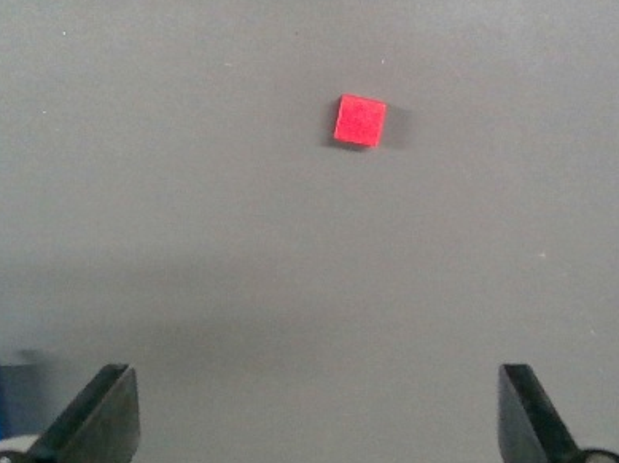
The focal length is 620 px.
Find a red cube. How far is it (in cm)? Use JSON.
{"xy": [362, 115], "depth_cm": 51.1}
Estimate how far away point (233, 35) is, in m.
0.52
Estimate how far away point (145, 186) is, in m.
0.54
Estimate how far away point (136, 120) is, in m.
0.53
